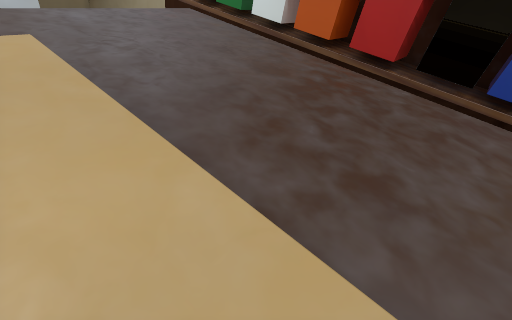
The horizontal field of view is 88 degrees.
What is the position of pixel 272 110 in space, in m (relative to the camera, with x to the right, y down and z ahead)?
(0.023, -0.069, 0.369)

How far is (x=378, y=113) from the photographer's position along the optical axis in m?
0.42

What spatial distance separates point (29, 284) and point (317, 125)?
1.040 feet

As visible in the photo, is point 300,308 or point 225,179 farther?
point 225,179

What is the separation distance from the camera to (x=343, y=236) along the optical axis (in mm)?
213

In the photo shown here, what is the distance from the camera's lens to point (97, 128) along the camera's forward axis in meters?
0.21

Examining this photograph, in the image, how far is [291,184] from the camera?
0.25 m

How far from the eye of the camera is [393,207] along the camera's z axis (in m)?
0.25

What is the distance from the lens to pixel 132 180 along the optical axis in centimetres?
16.9

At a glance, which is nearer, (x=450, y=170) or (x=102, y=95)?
(x=102, y=95)

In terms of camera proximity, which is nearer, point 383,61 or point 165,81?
point 165,81

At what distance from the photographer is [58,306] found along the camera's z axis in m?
0.11

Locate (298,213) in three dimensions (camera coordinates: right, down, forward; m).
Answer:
(0.036, 0.045, 0.225)

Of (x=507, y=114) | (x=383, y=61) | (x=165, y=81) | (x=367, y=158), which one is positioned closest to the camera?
(x=367, y=158)

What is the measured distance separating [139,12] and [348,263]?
76.5 cm

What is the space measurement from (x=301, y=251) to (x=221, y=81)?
1.091ft

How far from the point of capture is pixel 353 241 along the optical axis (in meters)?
0.21

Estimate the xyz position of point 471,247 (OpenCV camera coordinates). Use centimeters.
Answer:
(18.3, 7.4, 22.7)

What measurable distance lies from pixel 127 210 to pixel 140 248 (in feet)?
0.09

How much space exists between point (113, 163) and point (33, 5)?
2.97 m

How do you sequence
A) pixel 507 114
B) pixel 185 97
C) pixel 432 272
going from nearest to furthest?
pixel 432 272, pixel 185 97, pixel 507 114

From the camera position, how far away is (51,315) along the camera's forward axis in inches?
4.16

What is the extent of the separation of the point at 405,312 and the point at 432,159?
0.23 meters
